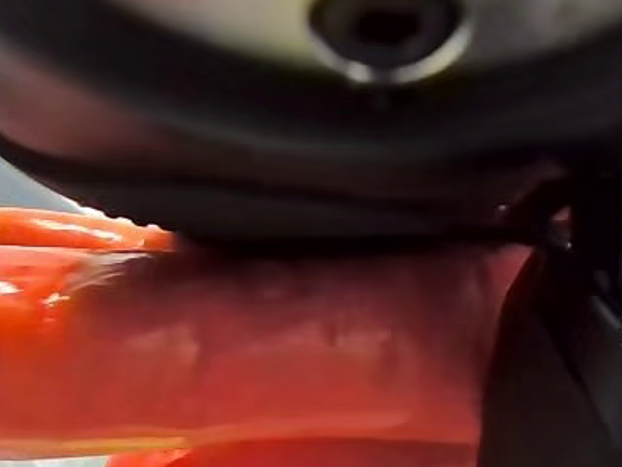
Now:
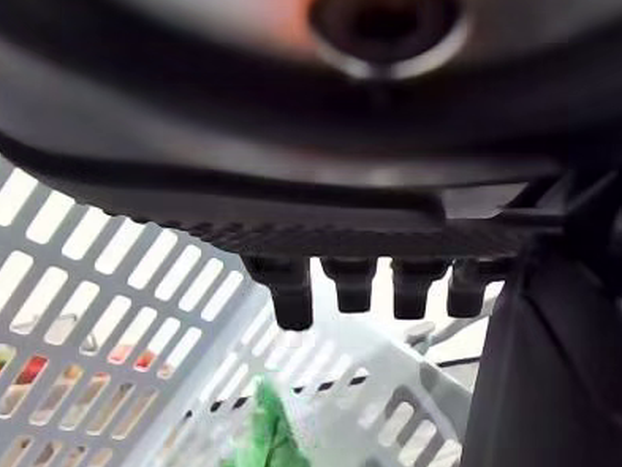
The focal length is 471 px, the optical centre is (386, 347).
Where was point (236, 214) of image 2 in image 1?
on the gripper
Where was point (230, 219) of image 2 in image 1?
on the gripper
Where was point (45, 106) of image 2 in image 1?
on the gripper
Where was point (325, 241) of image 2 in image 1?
on the gripper
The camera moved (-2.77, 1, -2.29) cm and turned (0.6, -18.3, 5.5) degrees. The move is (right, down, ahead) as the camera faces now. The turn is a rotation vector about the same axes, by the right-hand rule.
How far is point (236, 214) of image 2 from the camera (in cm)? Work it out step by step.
In image 1: it moves with the camera, so can't triangulate
Depth ≈ 6.2 cm
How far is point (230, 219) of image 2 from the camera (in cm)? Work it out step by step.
In image 1: it moves with the camera, so can't triangulate
Depth ≈ 6.4 cm
